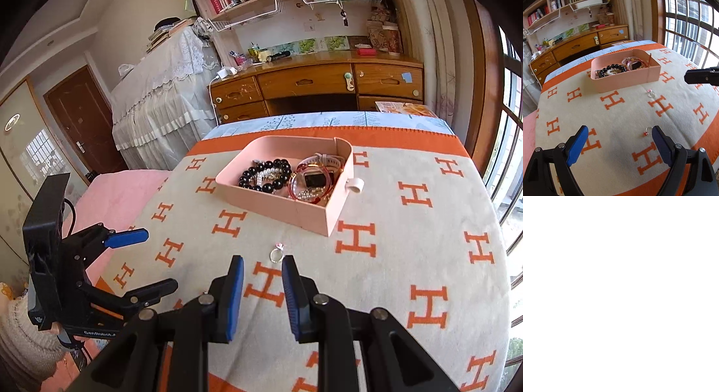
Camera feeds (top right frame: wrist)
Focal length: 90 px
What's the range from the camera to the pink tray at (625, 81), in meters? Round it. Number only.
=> 0.23
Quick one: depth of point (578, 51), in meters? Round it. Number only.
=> 0.81
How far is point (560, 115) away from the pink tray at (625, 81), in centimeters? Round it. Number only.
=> 19
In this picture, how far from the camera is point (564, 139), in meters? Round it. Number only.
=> 0.16
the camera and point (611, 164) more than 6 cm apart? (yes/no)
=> Yes.
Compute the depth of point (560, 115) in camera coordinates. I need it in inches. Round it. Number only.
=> 8
